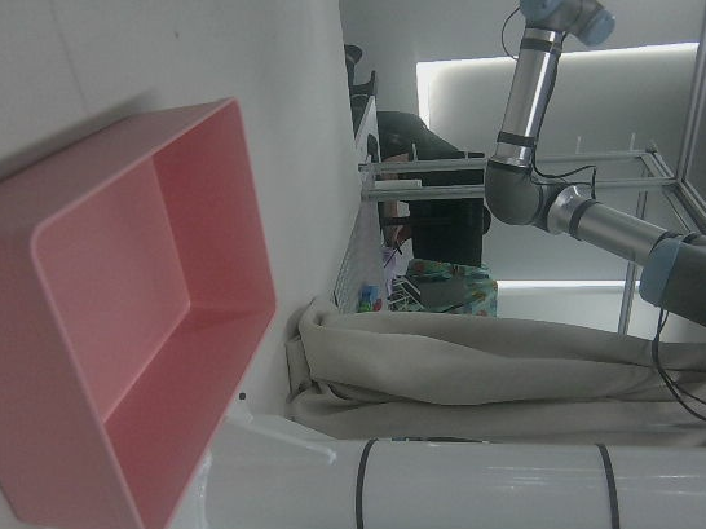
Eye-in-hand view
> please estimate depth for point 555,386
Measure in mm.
1004mm
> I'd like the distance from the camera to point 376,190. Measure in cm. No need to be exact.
183cm
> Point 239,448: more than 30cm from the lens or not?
Yes
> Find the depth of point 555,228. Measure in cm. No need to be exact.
129cm
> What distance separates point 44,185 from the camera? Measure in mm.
373mm
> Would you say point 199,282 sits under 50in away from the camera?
Yes
